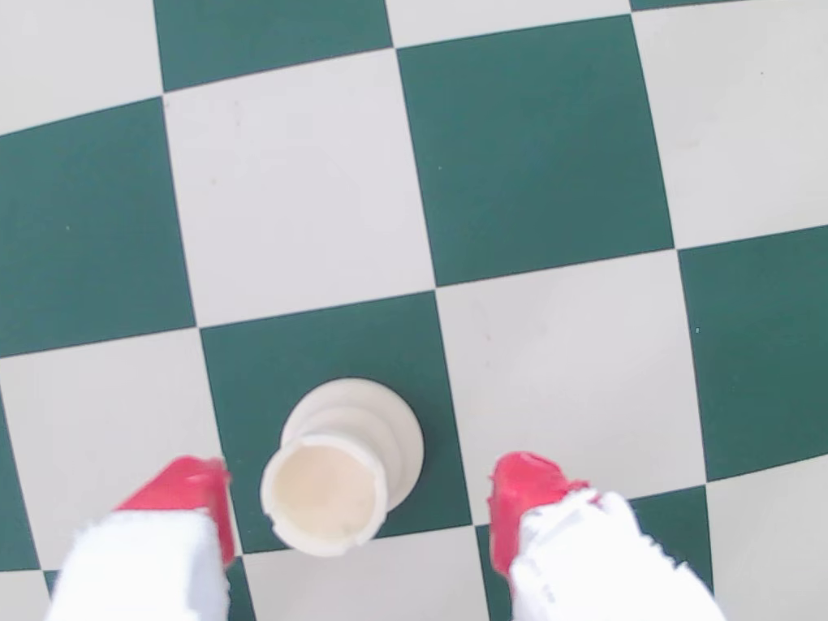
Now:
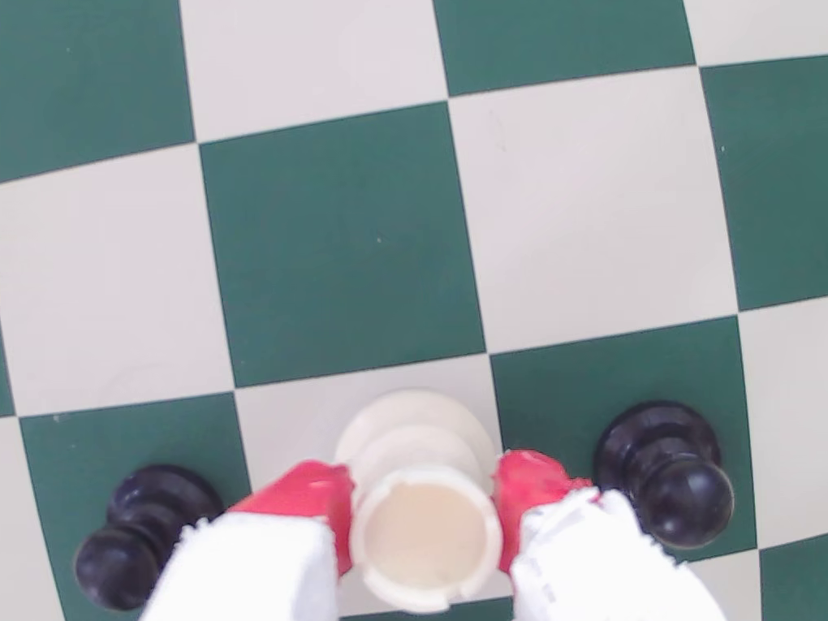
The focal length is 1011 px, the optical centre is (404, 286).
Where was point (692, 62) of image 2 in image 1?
[670, 245]
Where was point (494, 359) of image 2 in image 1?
[479, 527]
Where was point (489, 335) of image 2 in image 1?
[475, 507]
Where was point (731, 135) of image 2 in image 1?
[706, 316]
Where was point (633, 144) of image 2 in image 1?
[611, 328]
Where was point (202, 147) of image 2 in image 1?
[203, 331]
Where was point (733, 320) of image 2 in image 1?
[701, 489]
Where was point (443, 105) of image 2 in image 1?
[431, 295]
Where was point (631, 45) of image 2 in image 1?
[612, 230]
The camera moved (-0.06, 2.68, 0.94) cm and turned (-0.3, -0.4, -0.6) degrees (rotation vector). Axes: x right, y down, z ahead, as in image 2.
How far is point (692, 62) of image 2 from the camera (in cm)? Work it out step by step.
Match in image 1: (670, 245)
Lens distortion: too large to triangulate
Depth by eye: about 14.1 cm
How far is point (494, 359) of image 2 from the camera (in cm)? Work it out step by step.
Match in image 1: (479, 527)
Lens distortion: too large to triangulate
Depth by eye: about 14.4 cm
